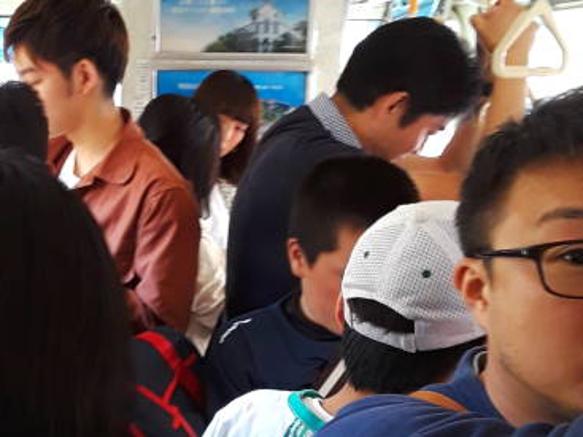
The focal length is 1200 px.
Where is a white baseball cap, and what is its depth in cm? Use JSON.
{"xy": [412, 278], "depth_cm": 135.6}
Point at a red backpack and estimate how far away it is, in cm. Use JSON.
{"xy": [164, 410], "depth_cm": 174.5}
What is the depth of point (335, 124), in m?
2.375
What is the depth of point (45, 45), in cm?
231.0
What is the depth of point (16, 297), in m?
0.941
